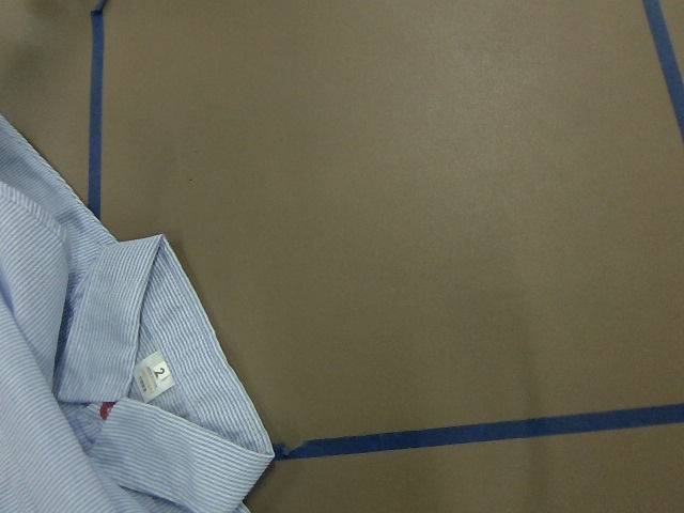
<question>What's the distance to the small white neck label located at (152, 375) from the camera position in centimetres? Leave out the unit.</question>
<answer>31.7</answer>
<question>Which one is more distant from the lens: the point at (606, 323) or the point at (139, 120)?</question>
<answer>point at (139, 120)</answer>
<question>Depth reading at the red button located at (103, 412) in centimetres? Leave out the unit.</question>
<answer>31.5</answer>
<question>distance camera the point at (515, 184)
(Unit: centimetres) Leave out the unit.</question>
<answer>31.1</answer>
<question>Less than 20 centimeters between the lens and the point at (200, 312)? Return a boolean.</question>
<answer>False</answer>
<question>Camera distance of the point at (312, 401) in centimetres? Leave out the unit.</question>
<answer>30.0</answer>
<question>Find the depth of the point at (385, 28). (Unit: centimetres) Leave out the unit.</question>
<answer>35.1</answer>
